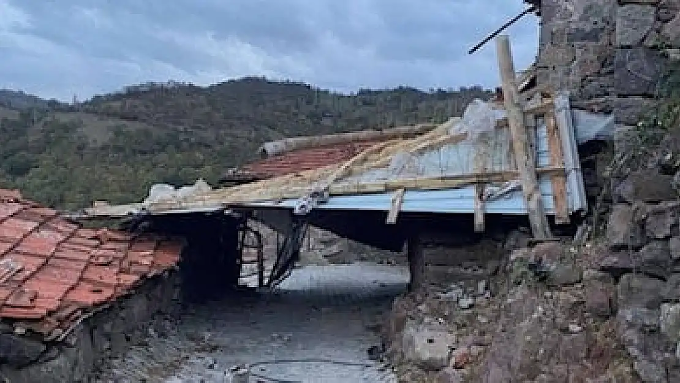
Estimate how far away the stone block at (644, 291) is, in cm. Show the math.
Endpoints: (616, 292), (665, 292)
Real size: about 32.5 cm
Size in the image = 665 - 616 = 49 px
Focal length: about 840 px
Depth = focal length * real size / size in the image = 840 * 32.5 / 49 = 557.1 cm
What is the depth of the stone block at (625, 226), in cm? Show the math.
Endpoints: (625, 203), (625, 248)
Real size: about 32.0 cm
Size in the image = 248 - 203 = 45 px
Depth = focal length * real size / size in the image = 840 * 32.0 / 45 = 597.3 cm
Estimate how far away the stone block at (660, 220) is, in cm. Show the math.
Endpoints: (662, 203), (662, 238)
Real size: about 23.1 cm
Size in the image = 238 - 203 = 35 px
Depth = focal length * real size / size in the image = 840 * 23.1 / 35 = 554.4 cm
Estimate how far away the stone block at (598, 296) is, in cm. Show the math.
Endpoints: (598, 270), (598, 317)
Real size: about 35.0 cm
Size in the image = 317 - 270 = 47 px
Depth = focal length * real size / size in the image = 840 * 35.0 / 47 = 625.5 cm
